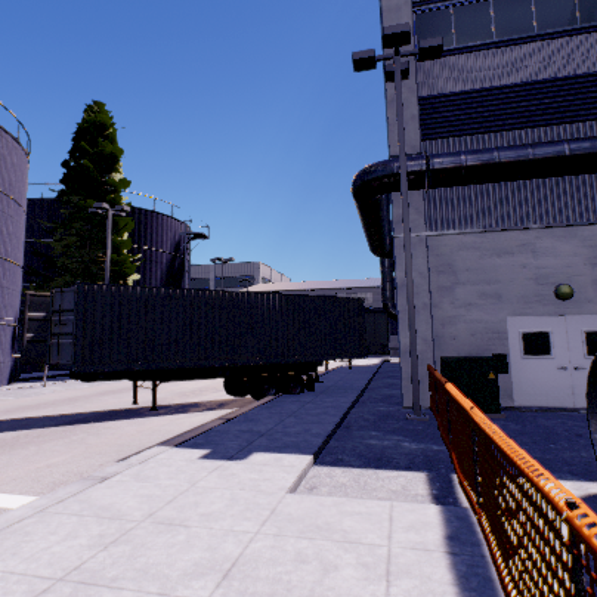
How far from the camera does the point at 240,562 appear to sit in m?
4.11

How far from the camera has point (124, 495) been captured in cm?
579

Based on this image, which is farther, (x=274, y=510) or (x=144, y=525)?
(x=274, y=510)

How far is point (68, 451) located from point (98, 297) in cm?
492

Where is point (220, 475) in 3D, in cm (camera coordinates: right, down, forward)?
(-111, 246, 671)

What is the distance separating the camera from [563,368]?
13638mm

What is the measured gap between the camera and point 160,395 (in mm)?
18873

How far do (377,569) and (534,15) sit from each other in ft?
54.0

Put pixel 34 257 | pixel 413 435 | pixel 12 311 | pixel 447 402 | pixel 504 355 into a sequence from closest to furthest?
pixel 447 402
pixel 413 435
pixel 504 355
pixel 12 311
pixel 34 257

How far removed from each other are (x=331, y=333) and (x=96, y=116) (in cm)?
2329

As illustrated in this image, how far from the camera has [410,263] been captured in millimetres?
12616

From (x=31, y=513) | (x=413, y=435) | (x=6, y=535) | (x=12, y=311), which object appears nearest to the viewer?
(x=6, y=535)

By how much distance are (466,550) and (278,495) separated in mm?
2238

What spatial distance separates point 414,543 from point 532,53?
14981 mm

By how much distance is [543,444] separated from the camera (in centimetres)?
946

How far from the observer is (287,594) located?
3.62 meters

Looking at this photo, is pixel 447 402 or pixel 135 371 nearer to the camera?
pixel 447 402

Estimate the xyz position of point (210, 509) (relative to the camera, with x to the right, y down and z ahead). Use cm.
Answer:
(-100, 234, 537)

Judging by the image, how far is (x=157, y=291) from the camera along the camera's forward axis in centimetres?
1402

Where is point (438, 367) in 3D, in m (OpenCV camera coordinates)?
(4.00, 1.96, 14.24)

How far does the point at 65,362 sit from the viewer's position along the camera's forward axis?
41.1 feet

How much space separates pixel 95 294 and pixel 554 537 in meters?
12.5

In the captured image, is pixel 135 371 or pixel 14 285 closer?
pixel 135 371
